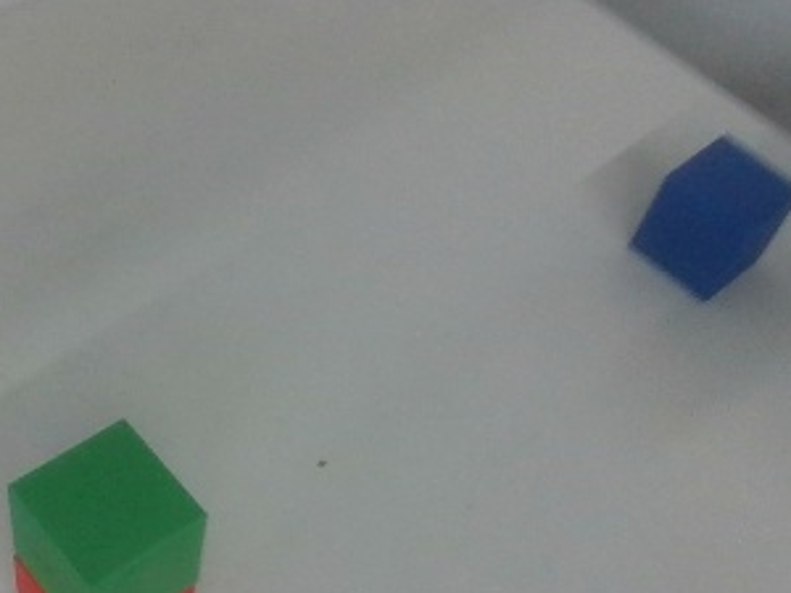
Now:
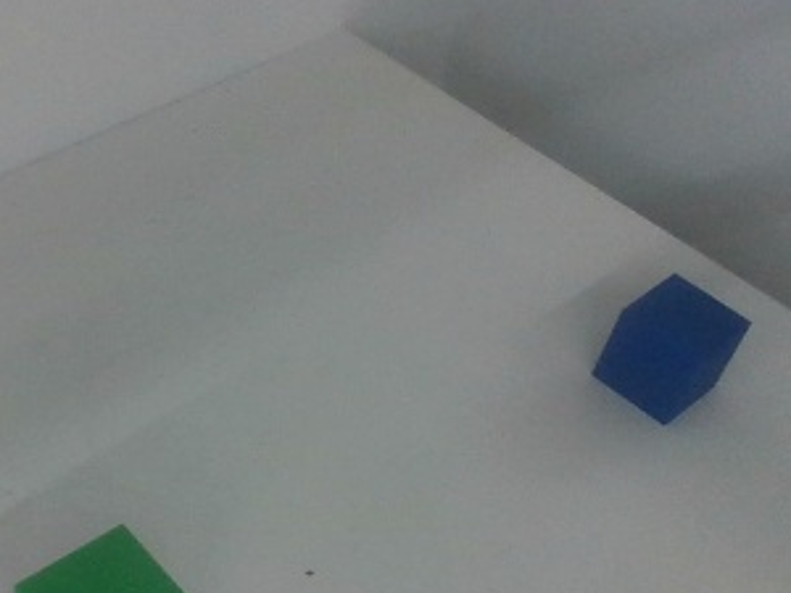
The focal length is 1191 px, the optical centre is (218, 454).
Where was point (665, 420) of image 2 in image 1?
[705, 296]
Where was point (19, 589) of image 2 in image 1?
[14, 489]
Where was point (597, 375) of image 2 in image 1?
[635, 246]
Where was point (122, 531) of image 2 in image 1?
[123, 426]
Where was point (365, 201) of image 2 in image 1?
[387, 51]
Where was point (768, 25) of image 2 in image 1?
out of view
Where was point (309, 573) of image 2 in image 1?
[322, 462]
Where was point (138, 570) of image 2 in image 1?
[140, 471]
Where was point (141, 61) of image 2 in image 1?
out of view
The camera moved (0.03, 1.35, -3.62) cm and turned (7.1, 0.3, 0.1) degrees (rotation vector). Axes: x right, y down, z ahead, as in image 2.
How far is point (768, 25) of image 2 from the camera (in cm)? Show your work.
Same point in image 1: out of view, so can't triangulate
Depth by eye ≈ 80.7 cm
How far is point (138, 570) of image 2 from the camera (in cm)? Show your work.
Same point in image 1: (140, 471)
Lens distortion: small
With the camera's turn undone = (140, 471) rotated by (-7.1, -0.3, -0.1) degrees = (133, 620)
Parallax in y = 620 - 570 = 50 px
Pixels from centre = 620 - 454 = 166 px
Depth = (focal length × move down - pixels from centre × move ahead) / parallax = (1191 × 1.35 - 166 × (-3.62)) / 50 = (1607.85 - (-600.92)) / 50 = 2208.77 / 50 = 44.2 cm
